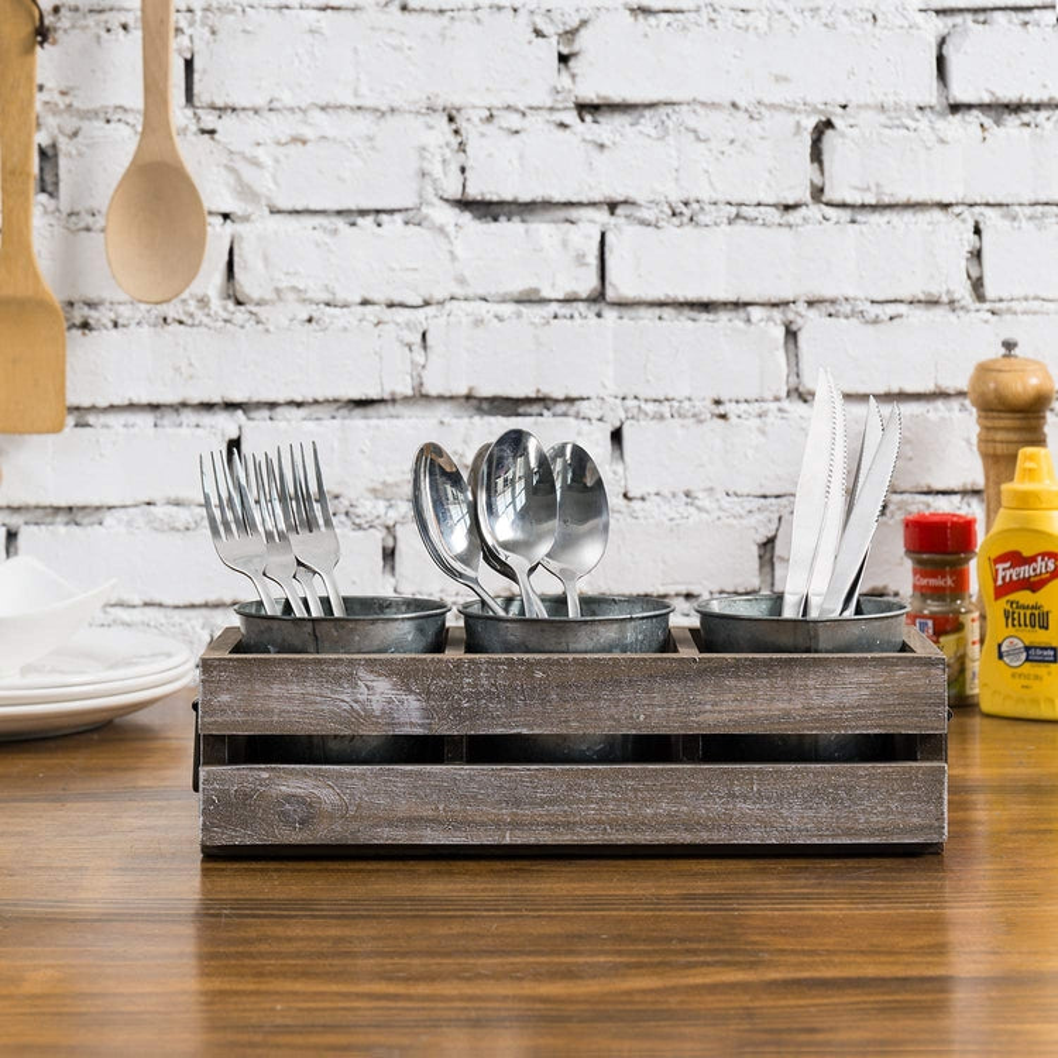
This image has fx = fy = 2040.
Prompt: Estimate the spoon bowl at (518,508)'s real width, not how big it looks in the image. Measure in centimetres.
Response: I'd say 4.1 centimetres.

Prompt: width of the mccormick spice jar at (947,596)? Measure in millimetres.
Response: That'd be about 36 millimetres.

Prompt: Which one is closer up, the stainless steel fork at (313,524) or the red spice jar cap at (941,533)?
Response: The stainless steel fork is closest.

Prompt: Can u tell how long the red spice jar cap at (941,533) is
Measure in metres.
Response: around 0.044 metres

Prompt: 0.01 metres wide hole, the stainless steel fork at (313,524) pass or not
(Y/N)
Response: N.

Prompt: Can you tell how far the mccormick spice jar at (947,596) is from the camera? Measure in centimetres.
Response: The depth is 124.9 centimetres.

